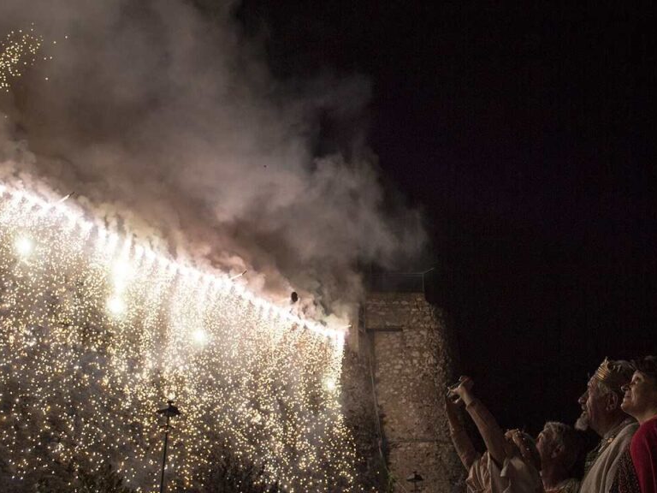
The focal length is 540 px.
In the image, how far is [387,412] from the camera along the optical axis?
13637mm

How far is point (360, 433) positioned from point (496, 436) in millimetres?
10265

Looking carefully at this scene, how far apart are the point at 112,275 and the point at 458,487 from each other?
29.9ft

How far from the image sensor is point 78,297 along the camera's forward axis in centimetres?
896

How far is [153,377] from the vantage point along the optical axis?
928cm

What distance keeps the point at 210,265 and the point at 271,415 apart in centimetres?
358

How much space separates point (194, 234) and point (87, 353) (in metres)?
4.61

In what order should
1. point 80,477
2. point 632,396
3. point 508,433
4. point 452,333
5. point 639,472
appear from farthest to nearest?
1. point 452,333
2. point 80,477
3. point 508,433
4. point 632,396
5. point 639,472

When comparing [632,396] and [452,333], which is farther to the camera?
[452,333]

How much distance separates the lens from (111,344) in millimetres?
8970

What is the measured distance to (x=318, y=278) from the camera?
49.0 ft

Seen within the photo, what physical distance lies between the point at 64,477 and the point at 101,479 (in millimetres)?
542

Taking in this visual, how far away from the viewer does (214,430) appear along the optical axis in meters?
9.73

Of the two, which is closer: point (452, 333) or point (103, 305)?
point (103, 305)

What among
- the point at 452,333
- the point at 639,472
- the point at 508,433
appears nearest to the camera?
the point at 639,472

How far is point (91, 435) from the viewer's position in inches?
306

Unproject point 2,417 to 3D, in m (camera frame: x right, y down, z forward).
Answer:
(-4.23, 2.21, 6.92)

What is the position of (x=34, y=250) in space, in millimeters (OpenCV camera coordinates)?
(-4809, 64, 8734)

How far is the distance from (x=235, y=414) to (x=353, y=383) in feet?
13.3

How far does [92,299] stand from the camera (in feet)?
30.1

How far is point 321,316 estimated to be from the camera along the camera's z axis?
14319 millimetres

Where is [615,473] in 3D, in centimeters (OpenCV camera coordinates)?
(94, 75, 177)

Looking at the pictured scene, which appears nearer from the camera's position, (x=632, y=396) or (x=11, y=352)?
(x=632, y=396)
